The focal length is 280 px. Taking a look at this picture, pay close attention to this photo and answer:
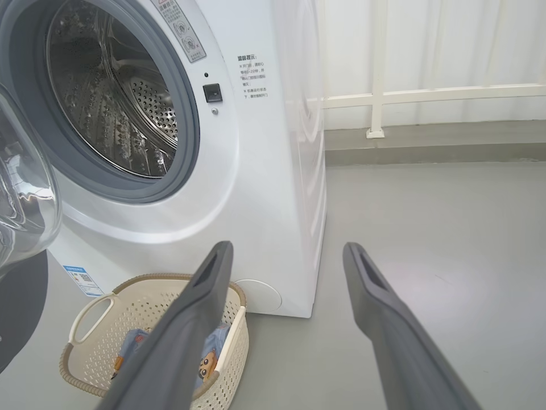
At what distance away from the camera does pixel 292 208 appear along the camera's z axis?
1.373 feet

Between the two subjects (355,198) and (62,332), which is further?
(355,198)

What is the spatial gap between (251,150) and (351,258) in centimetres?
30.7

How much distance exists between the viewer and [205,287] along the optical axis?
0.081 meters

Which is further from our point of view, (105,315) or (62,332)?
(62,332)

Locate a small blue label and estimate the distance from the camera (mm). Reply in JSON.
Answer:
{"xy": [81, 278], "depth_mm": 669}

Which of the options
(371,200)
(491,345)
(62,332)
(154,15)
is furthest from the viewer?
(371,200)

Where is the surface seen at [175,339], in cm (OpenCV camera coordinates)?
(-2.4, 3.2, 6.5)

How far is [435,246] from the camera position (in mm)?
710

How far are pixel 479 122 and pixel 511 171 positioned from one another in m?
0.352

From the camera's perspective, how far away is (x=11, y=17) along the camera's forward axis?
15.12 inches

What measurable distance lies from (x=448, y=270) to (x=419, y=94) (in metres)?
0.777

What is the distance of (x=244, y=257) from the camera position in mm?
498

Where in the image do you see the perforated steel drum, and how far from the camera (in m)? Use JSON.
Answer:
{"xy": [109, 103], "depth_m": 0.751}

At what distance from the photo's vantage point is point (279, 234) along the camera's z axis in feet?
1.479

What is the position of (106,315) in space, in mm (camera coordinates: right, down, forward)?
(-322, 214, 526)

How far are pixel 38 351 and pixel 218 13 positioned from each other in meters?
0.798

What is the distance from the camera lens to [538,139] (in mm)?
986

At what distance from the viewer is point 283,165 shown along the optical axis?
38.6 centimetres
